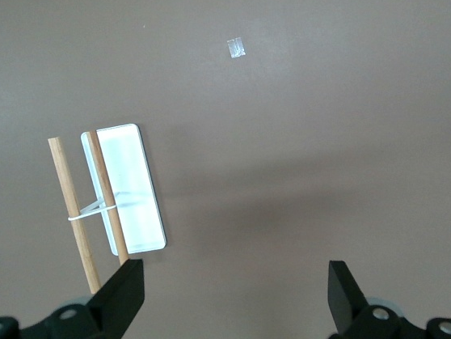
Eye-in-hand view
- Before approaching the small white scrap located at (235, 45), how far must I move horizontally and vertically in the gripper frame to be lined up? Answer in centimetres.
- left 2.7 centimetres / up 20.4 centimetres
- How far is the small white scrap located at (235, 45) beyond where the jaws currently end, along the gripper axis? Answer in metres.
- about 0.387 metres
